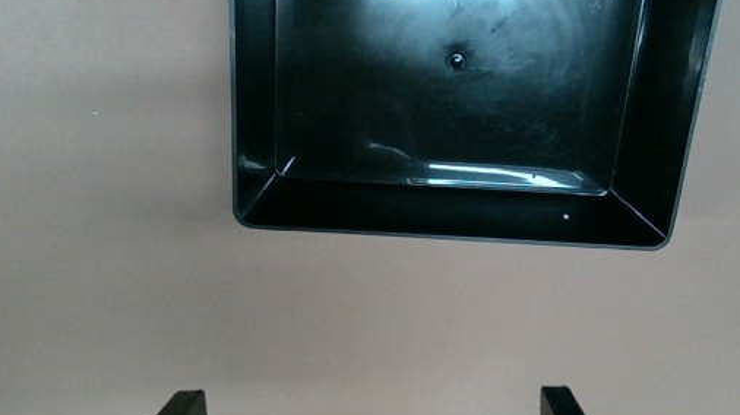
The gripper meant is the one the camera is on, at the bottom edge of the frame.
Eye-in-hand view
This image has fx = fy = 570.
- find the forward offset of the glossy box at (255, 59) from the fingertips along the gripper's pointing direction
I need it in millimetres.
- Depth-wise, along the approach, the glossy box at (255, 59) lies in front of the fingers by 275 mm.
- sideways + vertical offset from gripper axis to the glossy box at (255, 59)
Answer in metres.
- The in-plane displacement from the gripper axis to the glossy box at (255, 59) amounts to 0.103 m left and 0.128 m up.
